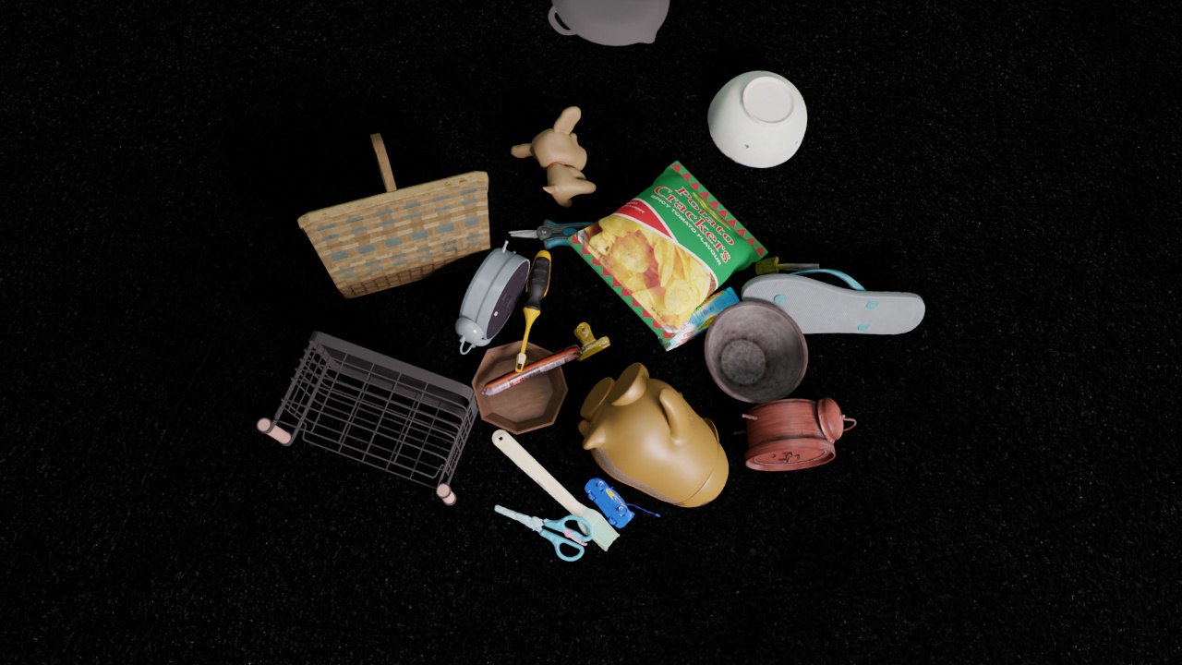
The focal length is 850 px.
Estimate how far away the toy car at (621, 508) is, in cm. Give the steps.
Edges: (593, 477), (658, 517)
Real size across the view: about 10.2 cm
Apparent size = sqrt((658 - 593)^2 + (517 - 477)^2) = 76 px
Distance from the camera = focal length * real size / apparent size = 850 * 10.2 / 76 = 114.1 cm
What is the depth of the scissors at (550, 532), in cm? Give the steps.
Edges: (497, 505), (575, 561)
Real size across the view: about 12.7 cm
Apparent size = sqrt((575 - 497)^2 + (561 - 505)^2) = 96 px
Distance from the camera = focal length * real size / apparent size = 850 * 12.7 / 96 = 112.4 cm
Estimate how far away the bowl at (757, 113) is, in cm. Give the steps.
Edges: (707, 119), (807, 119)
Real size across the view: about 15.4 cm
Apparent size = 807 - 707 = 100 px
Distance from the camera = focal length * real size / apparent size = 850 * 15.4 / 100 = 130.9 cm
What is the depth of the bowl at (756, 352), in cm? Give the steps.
Edges: (756, 300), (756, 404)
Real size across the view: about 14.6 cm
Apparent size = 404 - 300 = 104 px
Distance from the camera = focal length * real size / apparent size = 850 * 14.6 / 104 = 119.3 cm
